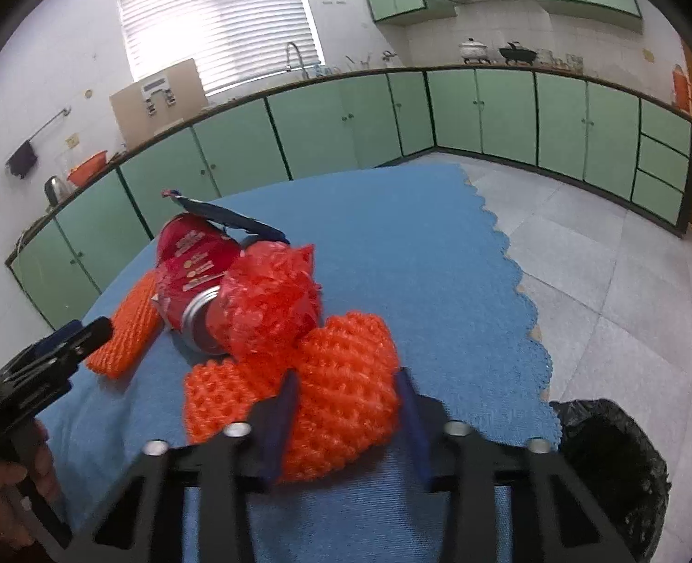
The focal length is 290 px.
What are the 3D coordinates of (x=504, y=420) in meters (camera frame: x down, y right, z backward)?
(0.064, 0.075, -0.107)

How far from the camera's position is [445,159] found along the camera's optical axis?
2.021 m

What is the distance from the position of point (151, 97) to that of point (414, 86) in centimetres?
185.5

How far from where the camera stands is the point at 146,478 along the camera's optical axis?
46mm

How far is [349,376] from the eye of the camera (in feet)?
0.346

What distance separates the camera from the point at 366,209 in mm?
303

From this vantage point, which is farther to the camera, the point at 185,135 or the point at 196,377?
the point at 185,135

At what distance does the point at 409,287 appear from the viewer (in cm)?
19.1

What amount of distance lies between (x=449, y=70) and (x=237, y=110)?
5.142 ft

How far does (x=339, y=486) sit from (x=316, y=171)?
177.7cm

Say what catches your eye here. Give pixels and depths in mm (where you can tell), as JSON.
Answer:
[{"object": "canister", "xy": [189, 270], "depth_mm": 220}, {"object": "black-lined trash bin", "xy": [614, 458]}]

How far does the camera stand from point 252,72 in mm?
1588

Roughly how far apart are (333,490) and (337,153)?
1846mm

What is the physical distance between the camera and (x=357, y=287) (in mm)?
208

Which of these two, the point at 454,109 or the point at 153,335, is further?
the point at 454,109

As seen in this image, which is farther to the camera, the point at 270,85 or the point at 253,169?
the point at 270,85

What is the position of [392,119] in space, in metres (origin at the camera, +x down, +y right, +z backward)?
(-1.205, 0.341, -1.846)

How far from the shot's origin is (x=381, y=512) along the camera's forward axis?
94mm
